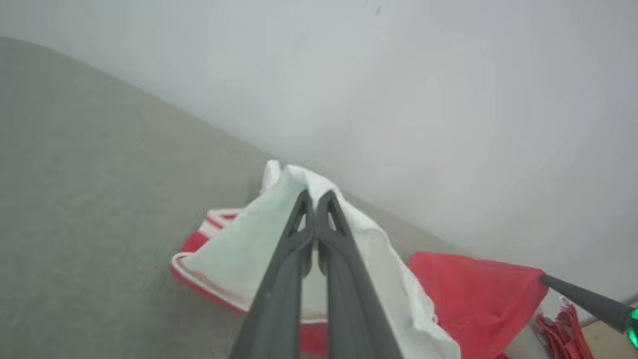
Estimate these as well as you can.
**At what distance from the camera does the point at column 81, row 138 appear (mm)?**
222 mm

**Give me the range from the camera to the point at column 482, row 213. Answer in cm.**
67.3 cm

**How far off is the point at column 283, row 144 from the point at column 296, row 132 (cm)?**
3.8 cm

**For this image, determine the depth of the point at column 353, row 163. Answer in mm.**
574 mm

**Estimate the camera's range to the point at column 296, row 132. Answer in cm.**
53.0 cm

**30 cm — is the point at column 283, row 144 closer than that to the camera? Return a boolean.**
False

